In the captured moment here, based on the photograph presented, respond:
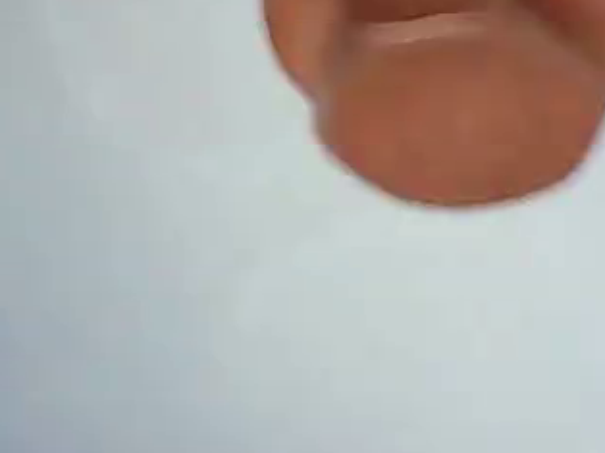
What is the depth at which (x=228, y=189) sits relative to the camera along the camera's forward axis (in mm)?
284

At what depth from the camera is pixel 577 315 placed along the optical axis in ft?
0.91

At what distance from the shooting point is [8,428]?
0.29 metres

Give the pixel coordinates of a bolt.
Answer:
[463, 33]

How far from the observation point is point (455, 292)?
0.28 m

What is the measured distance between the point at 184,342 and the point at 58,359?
4.4 centimetres

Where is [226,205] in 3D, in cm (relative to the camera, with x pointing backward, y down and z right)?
(-28.4, -0.7, -2.5)

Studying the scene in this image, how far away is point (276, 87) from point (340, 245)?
5.5 cm

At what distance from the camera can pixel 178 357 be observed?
28.9 cm

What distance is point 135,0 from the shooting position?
0.925 ft

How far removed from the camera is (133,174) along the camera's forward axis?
11.27 inches

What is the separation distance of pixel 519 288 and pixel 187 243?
0.11 meters

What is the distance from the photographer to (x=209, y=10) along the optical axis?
0.28 meters

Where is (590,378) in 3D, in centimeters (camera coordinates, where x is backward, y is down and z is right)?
(-27.7, 4.7, 8.8)

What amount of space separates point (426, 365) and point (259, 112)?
97 mm
